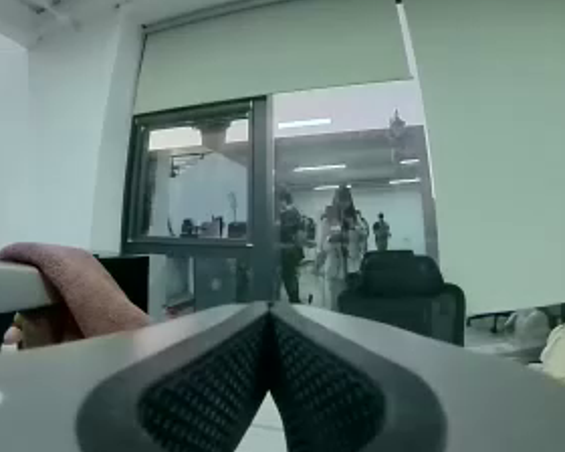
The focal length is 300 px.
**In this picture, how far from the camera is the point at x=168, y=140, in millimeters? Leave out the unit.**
1835

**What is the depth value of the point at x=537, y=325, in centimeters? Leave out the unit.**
141.1

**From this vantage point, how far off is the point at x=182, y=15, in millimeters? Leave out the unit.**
1712

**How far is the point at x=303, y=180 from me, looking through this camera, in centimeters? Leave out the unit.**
159.1

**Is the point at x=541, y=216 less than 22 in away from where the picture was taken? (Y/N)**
N.

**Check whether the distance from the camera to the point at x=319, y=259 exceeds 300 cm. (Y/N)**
N.

